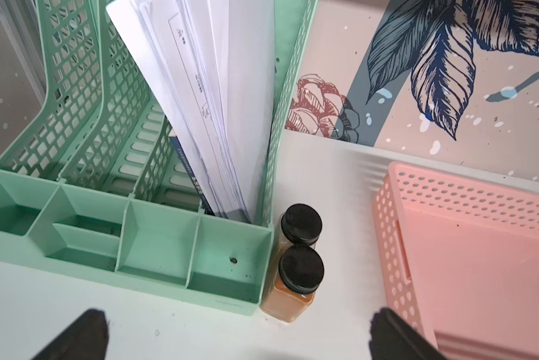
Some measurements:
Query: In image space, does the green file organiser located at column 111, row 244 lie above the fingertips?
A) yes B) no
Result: A
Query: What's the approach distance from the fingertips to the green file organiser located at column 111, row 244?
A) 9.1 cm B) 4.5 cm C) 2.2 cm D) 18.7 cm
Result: D
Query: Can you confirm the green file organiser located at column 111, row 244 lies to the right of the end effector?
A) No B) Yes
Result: A
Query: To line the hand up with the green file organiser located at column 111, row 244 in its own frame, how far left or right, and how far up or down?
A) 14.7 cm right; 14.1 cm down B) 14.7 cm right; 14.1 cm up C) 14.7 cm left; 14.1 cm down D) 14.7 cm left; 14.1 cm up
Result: C
